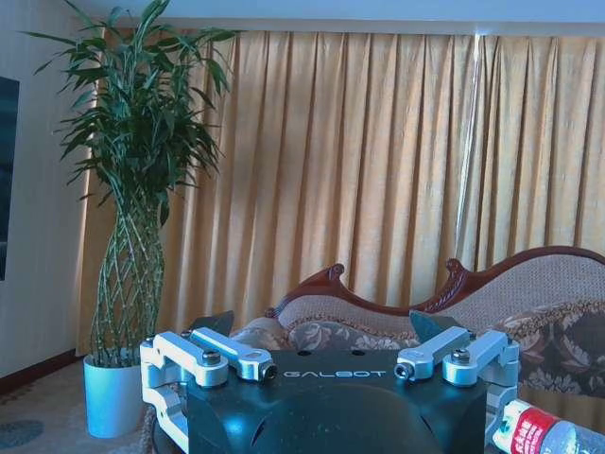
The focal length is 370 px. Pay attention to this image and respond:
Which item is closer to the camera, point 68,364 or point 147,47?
point 147,47

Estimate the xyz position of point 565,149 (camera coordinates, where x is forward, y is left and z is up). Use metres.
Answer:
(2.250, -1.599, 0.502)

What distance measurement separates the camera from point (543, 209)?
225.5 cm

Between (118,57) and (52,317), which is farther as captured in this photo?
(52,317)

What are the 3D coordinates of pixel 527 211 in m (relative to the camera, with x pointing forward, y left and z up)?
(2.281, -1.378, 0.128)

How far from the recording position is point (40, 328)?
2.29 metres

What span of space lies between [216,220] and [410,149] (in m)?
1.34

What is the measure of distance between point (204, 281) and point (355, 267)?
1.01m

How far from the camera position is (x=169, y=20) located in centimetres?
230.2

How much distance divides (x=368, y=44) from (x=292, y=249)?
1401 mm

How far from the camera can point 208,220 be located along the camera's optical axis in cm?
249.9

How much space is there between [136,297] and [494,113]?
2312 mm

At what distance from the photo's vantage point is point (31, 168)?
212.7 centimetres

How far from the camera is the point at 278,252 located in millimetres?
2455

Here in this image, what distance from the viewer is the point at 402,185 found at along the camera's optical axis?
91.76 inches

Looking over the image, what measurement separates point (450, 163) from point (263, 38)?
57.77 inches

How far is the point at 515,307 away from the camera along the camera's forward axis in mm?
1679

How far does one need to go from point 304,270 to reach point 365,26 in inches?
61.93

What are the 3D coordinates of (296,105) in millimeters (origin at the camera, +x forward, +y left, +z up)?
(2430, 49, 828)

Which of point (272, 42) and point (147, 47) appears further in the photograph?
point (272, 42)

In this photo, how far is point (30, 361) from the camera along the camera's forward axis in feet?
7.34
